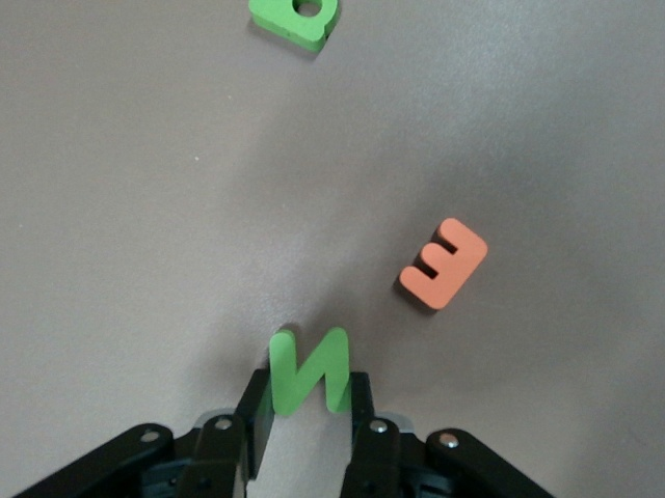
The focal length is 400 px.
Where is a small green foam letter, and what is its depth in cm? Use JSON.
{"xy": [326, 362], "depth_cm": 15.7}
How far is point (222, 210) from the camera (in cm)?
16.4
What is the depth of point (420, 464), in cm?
10.8
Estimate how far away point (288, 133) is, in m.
0.163
